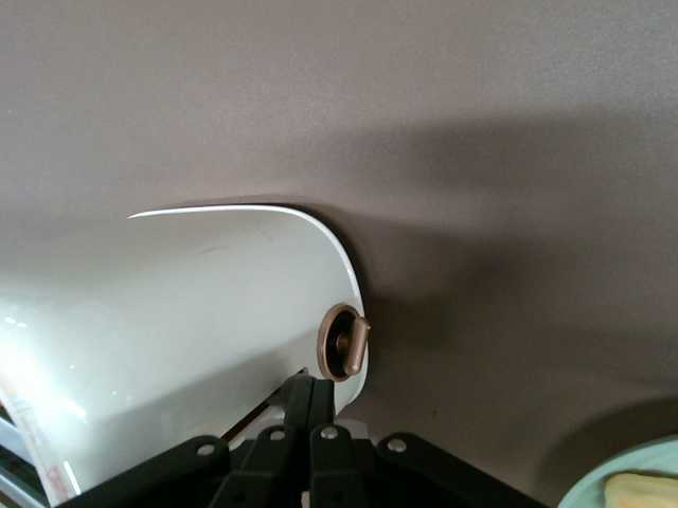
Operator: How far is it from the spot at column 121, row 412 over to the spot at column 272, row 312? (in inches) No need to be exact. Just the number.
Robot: 3
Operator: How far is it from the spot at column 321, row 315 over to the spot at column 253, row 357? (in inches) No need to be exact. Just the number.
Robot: 2
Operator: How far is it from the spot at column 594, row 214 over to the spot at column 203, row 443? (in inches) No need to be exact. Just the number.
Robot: 7
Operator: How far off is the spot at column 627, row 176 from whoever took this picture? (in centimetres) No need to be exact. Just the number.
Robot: 16
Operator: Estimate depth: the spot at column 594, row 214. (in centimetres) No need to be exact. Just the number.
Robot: 17
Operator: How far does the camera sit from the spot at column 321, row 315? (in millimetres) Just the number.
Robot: 201
